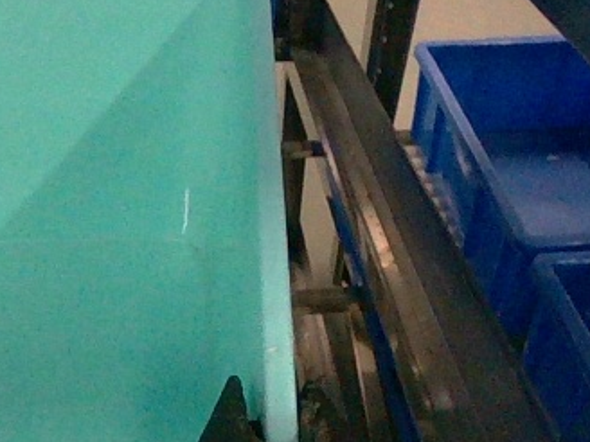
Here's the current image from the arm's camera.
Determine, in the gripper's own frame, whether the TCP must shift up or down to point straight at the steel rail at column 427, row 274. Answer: Move the gripper down.
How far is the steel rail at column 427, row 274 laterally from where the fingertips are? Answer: About 129 millimeters to the right.
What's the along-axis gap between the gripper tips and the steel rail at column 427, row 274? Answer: Still 322 millimeters.
